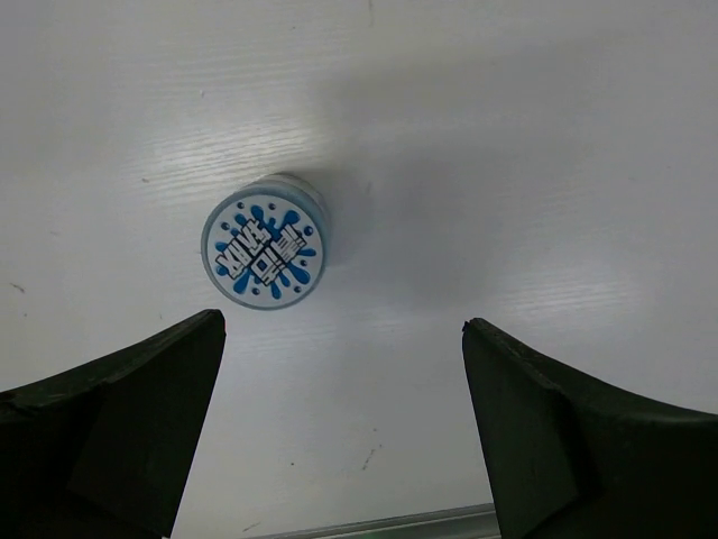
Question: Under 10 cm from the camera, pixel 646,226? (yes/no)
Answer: no

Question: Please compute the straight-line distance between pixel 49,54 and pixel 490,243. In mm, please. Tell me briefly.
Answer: Pixel 490,243 lies at a distance from pixel 49,54 of about 290 mm.

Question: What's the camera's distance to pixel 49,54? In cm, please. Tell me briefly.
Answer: The range from the camera to pixel 49,54 is 25.1 cm.

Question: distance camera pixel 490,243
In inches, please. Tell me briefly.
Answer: The distance from the camera to pixel 490,243 is 11.6 in.

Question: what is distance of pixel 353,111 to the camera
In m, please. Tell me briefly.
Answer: From where the picture was taken, pixel 353,111 is about 0.267 m away.

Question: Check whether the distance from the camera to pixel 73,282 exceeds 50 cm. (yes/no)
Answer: no

